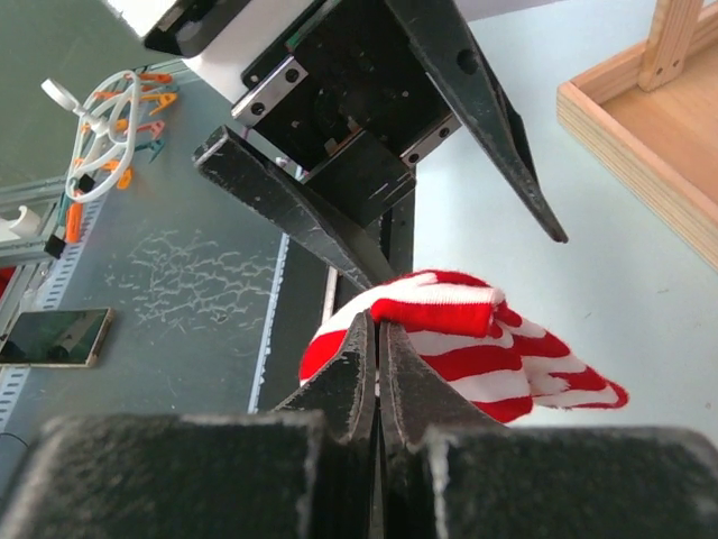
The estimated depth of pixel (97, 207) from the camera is 77 centimeters.
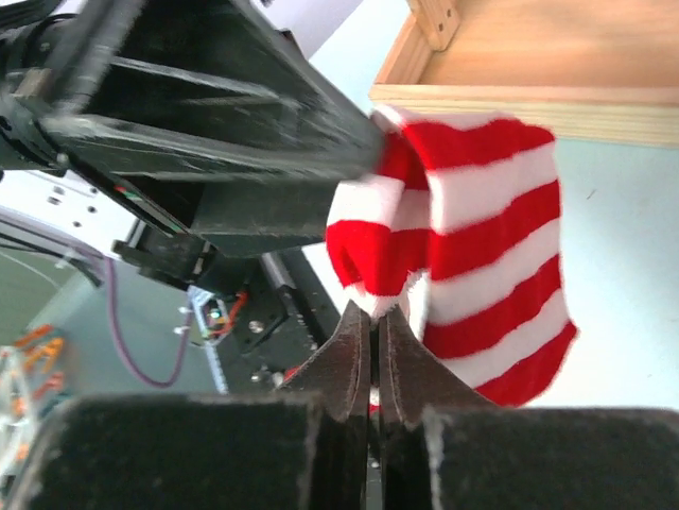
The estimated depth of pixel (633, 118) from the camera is 32 centimeters.
